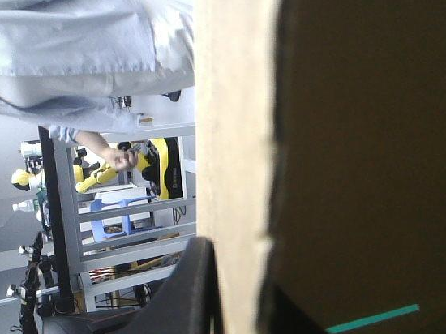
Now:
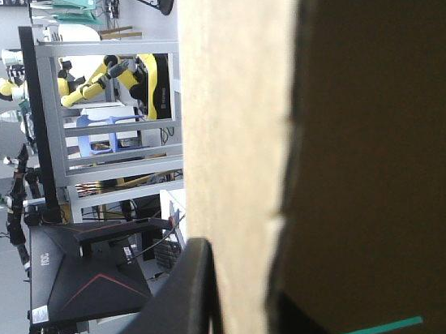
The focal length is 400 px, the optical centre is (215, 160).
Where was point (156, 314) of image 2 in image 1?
on the gripper
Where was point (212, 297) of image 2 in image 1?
on the gripper
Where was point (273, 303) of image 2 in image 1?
on the gripper
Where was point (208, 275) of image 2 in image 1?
on the gripper
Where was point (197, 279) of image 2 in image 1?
on the gripper
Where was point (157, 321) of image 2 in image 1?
on the gripper
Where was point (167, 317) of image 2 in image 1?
on the gripper
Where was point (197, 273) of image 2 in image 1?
on the gripper
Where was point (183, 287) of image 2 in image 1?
on the gripper
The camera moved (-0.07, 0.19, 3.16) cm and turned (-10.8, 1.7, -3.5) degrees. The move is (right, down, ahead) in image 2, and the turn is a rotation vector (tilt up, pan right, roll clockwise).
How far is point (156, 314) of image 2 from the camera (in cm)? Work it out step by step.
In image 1: it moves with the camera, so can't triangulate
Depth by eye ~ 7.7 cm
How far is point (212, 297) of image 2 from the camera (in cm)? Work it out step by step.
In image 1: it moves with the camera, so can't triangulate
Depth by eye ~ 9.7 cm
